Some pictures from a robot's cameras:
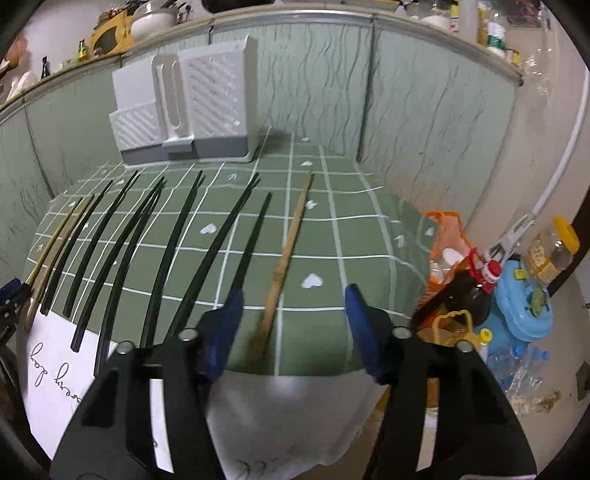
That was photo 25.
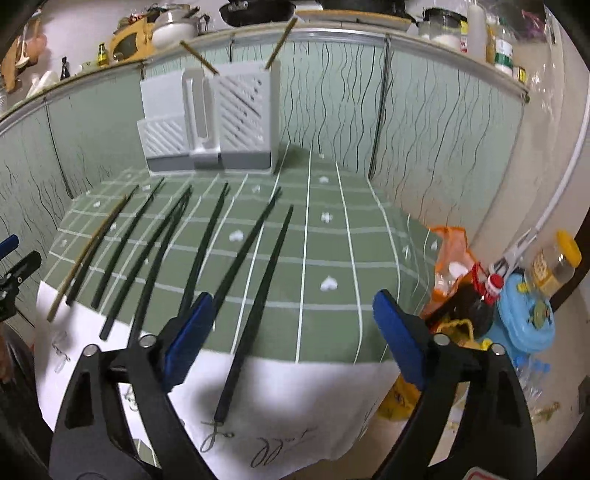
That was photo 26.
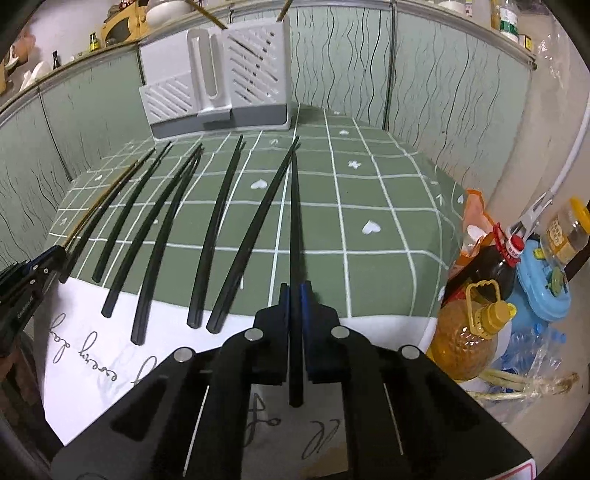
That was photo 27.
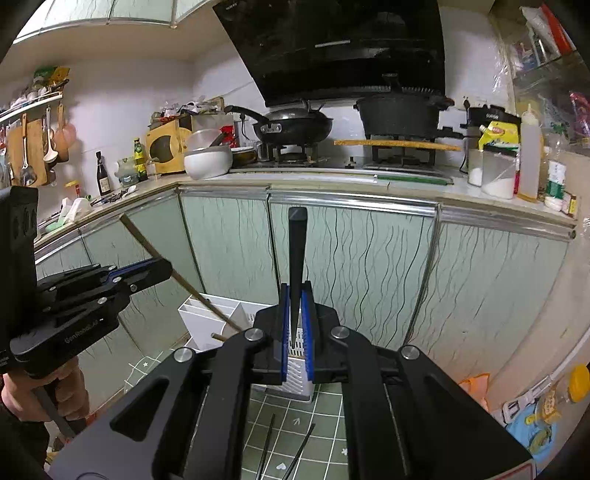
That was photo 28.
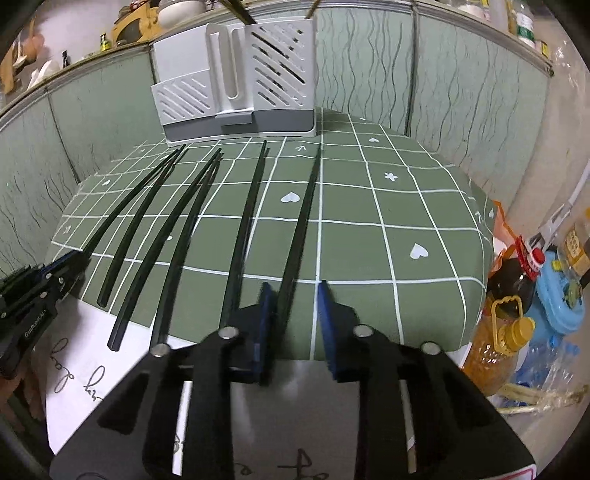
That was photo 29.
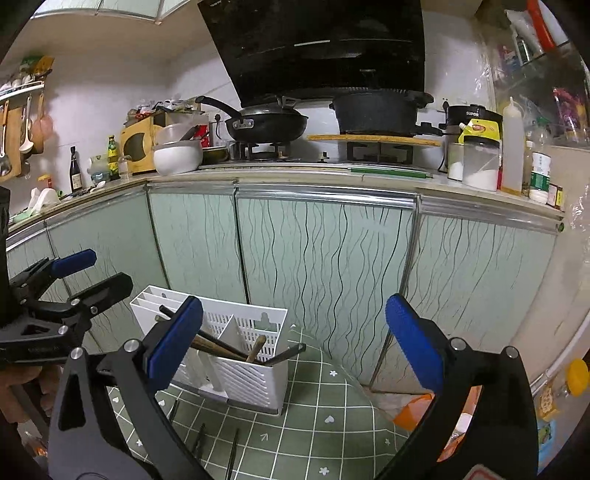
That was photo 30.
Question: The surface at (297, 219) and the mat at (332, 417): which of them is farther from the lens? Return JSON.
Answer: {"estimate": "surface at (297, 219)"}

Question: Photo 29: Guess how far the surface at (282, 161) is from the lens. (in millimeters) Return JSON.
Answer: {"estimate_mm": 233}

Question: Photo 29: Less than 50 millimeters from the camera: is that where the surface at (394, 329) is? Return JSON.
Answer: {"estimate": false}

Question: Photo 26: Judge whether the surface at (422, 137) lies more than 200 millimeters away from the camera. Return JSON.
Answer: {"estimate": true}

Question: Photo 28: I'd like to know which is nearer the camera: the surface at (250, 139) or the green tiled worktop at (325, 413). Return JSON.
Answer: {"estimate": "green tiled worktop at (325, 413)"}

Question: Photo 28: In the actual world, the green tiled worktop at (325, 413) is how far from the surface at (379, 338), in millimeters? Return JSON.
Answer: {"estimate_mm": 386}

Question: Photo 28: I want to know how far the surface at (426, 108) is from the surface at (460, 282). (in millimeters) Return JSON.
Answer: {"estimate_mm": 506}

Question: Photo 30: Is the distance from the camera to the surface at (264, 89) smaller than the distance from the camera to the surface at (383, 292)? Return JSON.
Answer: {"estimate": false}

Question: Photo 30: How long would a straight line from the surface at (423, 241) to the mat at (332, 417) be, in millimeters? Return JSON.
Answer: {"estimate_mm": 380}

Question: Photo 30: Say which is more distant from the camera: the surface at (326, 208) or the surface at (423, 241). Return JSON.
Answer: {"estimate": "surface at (326, 208)"}

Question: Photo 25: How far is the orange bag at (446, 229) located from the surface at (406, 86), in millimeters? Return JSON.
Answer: {"estimate_mm": 392}

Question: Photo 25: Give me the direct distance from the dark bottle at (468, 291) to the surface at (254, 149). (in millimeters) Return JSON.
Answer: {"estimate_mm": 503}

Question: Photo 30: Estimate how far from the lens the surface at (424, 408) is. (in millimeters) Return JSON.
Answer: {"estimate_mm": 383}

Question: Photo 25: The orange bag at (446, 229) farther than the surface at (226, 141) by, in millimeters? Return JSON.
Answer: {"estimate_mm": 242}

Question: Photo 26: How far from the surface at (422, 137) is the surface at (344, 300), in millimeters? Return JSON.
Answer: {"estimate_mm": 532}

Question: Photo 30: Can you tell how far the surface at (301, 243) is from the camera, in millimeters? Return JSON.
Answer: {"estimate_mm": 556}

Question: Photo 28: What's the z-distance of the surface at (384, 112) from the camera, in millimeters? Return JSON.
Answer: {"estimate_mm": 582}

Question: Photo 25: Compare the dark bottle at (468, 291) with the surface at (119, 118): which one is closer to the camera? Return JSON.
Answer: {"estimate": "surface at (119, 118)"}

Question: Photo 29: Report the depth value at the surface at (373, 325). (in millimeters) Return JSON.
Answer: {"estimate_mm": 111}

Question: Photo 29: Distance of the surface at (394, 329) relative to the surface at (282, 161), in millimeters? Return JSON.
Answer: {"estimate_mm": 192}

